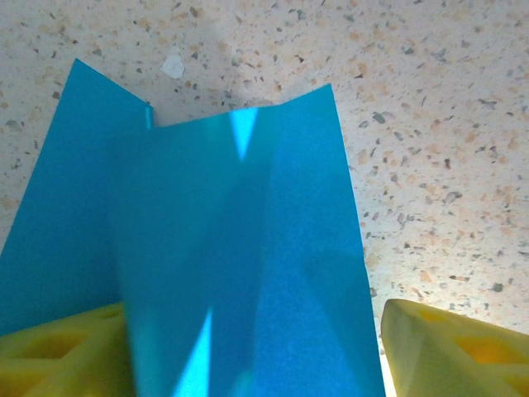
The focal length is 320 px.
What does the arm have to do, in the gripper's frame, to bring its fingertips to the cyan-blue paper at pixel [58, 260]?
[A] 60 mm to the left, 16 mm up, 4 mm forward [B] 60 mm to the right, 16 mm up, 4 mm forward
A
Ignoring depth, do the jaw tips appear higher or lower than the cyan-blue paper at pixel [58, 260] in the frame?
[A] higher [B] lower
B
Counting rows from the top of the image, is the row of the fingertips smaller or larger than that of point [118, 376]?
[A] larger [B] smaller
B
